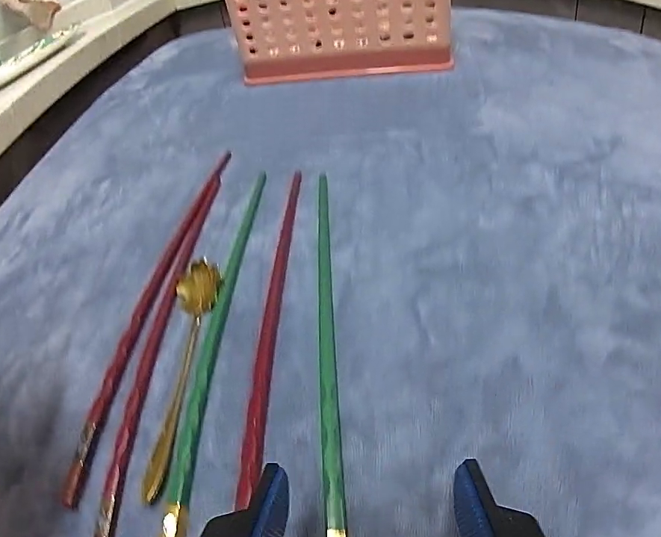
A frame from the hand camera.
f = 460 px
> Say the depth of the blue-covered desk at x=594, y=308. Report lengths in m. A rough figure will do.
Around 0.18m.
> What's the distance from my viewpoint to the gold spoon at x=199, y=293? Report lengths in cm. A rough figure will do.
About 22cm from the camera.
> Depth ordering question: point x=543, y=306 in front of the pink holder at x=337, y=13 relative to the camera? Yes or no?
Yes
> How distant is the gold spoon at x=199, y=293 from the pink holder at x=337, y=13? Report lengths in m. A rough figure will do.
0.26m
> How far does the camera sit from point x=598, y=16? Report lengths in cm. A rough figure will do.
Roughly 59cm from the viewpoint.
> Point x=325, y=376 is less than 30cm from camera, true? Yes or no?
Yes
